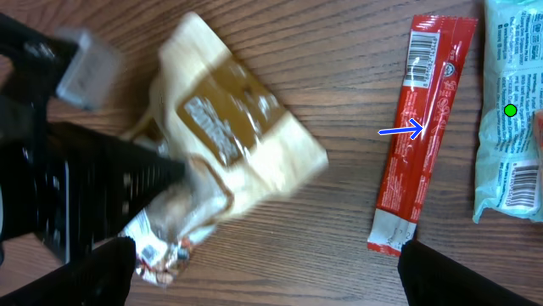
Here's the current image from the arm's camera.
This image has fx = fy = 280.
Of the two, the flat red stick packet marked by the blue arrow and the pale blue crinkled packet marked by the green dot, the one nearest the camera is the pale blue crinkled packet.
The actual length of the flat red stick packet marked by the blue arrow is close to 6.1 inches.
